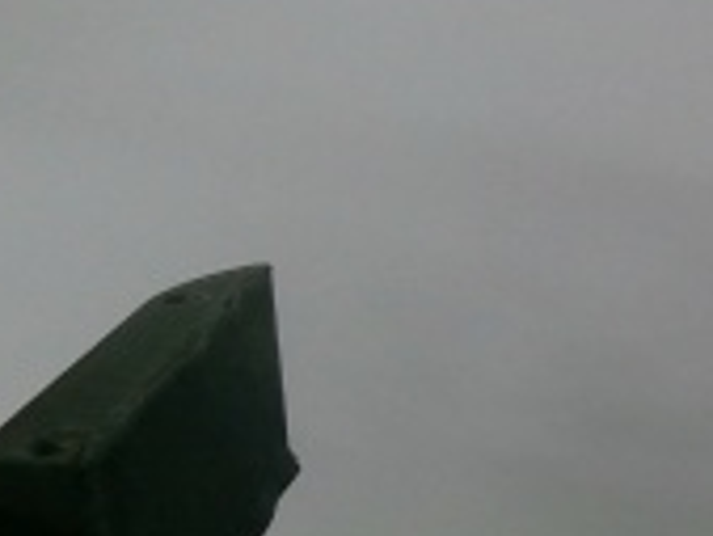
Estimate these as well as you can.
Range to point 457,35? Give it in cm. 20.0 cm.
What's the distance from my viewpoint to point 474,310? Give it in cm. 16.3 cm.
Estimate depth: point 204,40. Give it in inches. 8.5 in.
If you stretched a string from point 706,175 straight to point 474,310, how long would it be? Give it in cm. 5.2 cm.
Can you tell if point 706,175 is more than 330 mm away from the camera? No.
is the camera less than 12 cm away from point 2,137 No.
